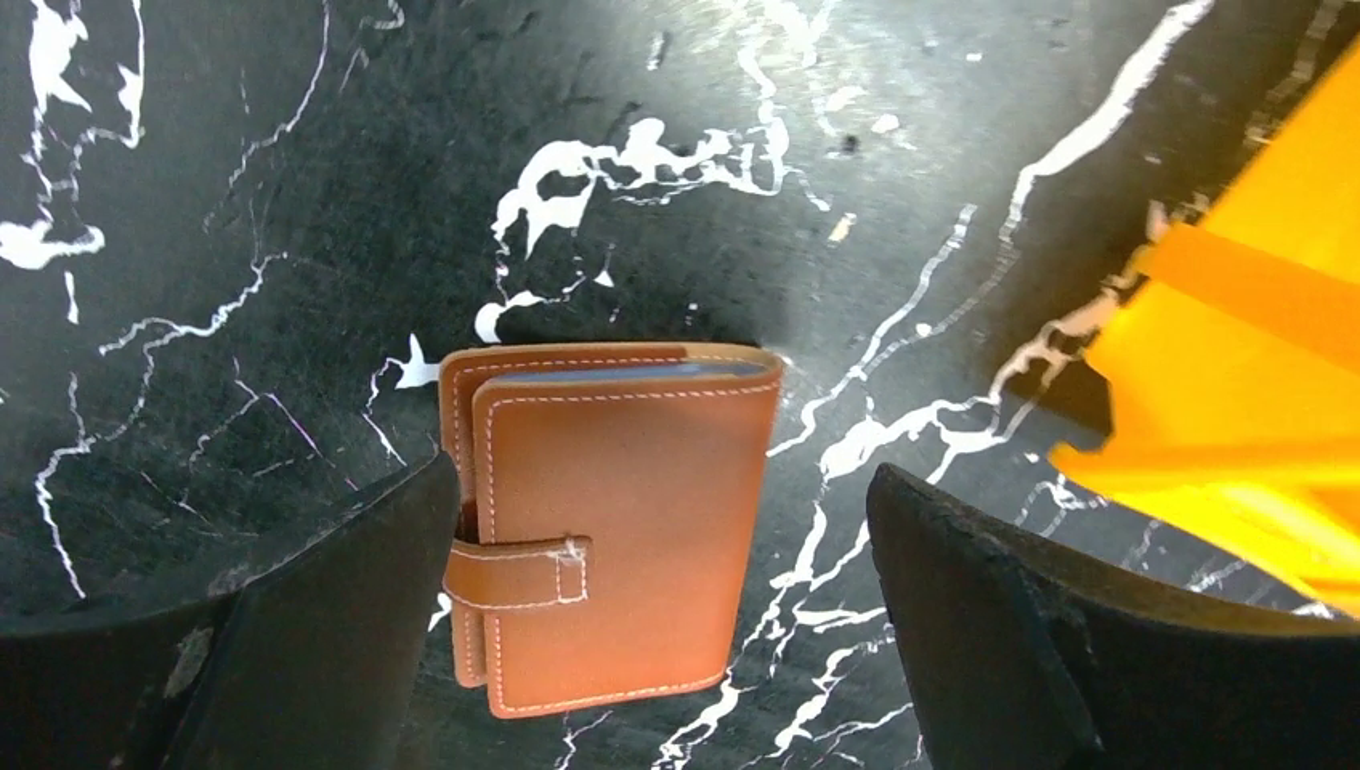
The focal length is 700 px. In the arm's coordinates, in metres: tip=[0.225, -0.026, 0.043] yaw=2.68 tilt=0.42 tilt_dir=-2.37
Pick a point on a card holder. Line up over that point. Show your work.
Card holder: at (618, 514)
Going straight down, the gripper lands at: (650, 447)
Gap right in the picture ≈ -0.008 m
Gap up in the picture ≈ -0.017 m
Picture right, in the arm's axes = (cos(yaw), sin(yaw)) = (cos(2.68), sin(2.68)) = (-0.895, 0.445)
Picture up, in the arm's axes = (-sin(yaw), cos(yaw)) = (-0.445, -0.895)
Move = gap right * picture right + gap up * picture up = -0.008 * (-0.895, 0.445) + (-0.017) * (-0.445, -0.895) = (0.015, 0.012) m
Target = tip + move = (0.225, -0.026) + (0.015, 0.012) = (0.240, -0.014) m
Distance to move = sqrt(0.015^2 + 0.012^2) = 0.019 m
Lined up before moving (within 0.02 m)? 0.019 < 0.02, so yes
